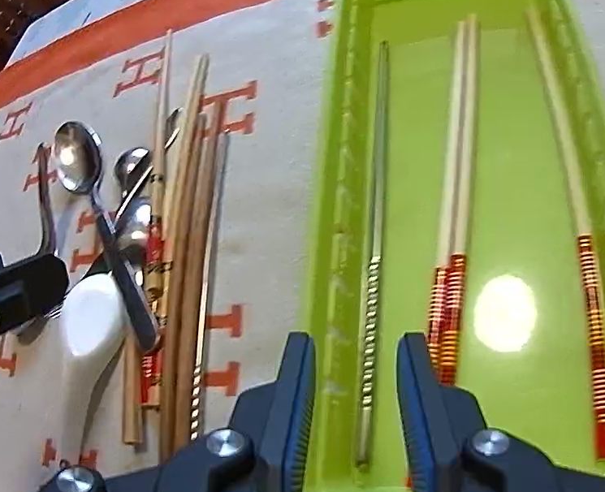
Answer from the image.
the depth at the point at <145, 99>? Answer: 34cm
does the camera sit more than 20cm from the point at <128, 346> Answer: yes
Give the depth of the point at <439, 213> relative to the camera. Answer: 22cm
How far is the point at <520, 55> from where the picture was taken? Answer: 24cm
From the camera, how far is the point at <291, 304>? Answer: 23cm
